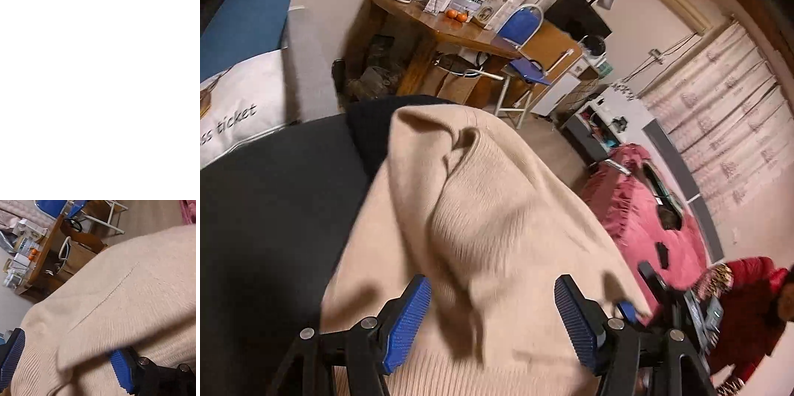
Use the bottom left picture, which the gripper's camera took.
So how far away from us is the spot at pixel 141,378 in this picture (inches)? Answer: 3
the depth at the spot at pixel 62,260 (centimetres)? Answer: 91
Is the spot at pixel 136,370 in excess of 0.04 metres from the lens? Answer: Yes.
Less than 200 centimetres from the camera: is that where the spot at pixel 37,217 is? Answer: Yes.
